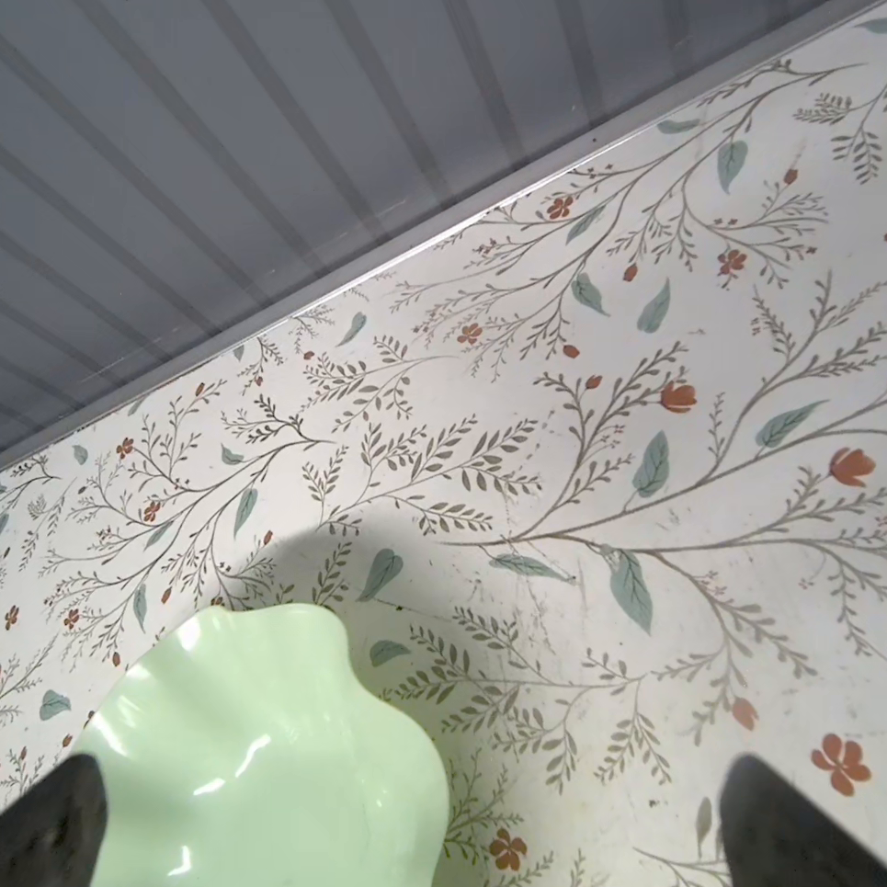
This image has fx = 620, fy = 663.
Input: Please tell me how far I should go up or down in the gripper frame to center on the bowl at (272,808). (Unit: mm)
Output: Down: 202 mm
Input: If I wanted my jaws lined up with the bowl at (272,808), how far would I slide sideways? (Unit: mm)
Output: Left: 68 mm
